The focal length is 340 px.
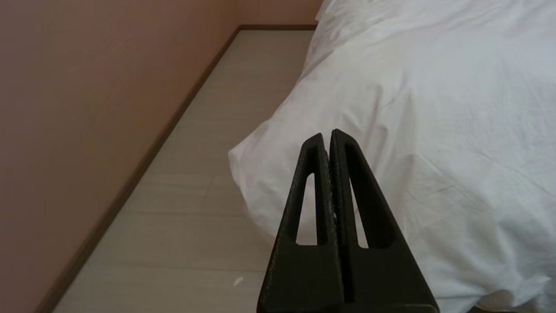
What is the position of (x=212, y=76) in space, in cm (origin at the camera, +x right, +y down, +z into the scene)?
(-37.3, -46.4, 196.8)

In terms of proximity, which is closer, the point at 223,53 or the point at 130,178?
the point at 130,178

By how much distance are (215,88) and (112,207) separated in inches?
36.55

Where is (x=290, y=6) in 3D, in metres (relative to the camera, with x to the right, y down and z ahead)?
(0.102, -1.144, 2.564)

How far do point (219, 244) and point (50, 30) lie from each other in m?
0.686

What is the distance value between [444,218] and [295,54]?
189.7 cm

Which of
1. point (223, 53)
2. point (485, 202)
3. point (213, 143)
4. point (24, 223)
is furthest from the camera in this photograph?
point (223, 53)

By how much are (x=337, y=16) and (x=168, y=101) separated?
896mm

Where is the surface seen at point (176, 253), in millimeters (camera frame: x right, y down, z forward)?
(-283, 273, 955)

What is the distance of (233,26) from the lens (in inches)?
97.83

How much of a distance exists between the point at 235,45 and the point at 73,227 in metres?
1.786

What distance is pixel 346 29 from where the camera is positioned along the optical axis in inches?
27.32

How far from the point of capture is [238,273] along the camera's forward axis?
891 mm

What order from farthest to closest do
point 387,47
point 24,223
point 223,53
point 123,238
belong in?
point 223,53, point 123,238, point 24,223, point 387,47

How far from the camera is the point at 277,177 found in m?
0.554

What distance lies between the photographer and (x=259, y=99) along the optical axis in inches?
67.03

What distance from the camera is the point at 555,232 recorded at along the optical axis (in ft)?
1.418

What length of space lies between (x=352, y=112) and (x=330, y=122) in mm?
36

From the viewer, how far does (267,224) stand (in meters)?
0.592

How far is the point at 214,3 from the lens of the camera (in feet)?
6.715

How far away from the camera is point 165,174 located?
1243 millimetres

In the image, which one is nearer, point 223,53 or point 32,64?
point 32,64

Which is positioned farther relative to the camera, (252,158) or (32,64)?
(32,64)
